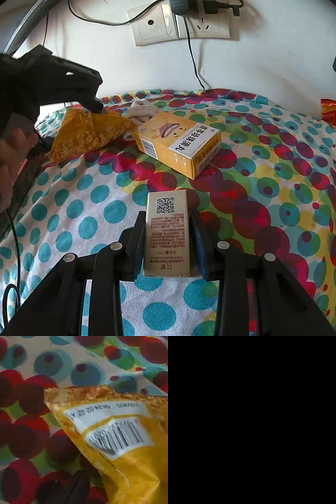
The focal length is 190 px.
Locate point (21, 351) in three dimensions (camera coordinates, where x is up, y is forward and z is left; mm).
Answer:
(59, 159, 60)

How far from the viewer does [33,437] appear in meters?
0.139

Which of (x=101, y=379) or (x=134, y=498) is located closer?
(x=134, y=498)

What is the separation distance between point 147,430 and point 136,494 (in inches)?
1.21

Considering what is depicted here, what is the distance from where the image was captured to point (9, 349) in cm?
15.9

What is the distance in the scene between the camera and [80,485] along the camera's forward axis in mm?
96

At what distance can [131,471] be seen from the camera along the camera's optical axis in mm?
81

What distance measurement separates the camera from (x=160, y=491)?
0.237 feet

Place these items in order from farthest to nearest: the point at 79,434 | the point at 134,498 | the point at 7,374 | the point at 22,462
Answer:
the point at 7,374
the point at 22,462
the point at 79,434
the point at 134,498

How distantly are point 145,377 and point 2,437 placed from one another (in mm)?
128

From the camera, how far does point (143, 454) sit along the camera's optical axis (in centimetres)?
8.0

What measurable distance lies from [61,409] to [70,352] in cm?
8.1

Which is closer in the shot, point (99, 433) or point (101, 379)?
point (99, 433)

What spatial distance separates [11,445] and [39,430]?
0.025 metres

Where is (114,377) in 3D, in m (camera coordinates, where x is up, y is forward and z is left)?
(0.035, 0.158, -0.025)

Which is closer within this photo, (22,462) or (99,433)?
(99,433)

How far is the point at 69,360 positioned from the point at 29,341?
0.044m

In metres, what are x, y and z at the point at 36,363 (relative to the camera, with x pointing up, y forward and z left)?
(0.047, 0.157, 0.043)

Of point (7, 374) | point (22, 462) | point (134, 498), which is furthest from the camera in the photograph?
point (7, 374)

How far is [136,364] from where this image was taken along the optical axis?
6.46 inches

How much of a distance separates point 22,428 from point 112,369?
0.290ft

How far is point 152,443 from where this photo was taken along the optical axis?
3.28 inches

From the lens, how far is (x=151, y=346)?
6.77 inches
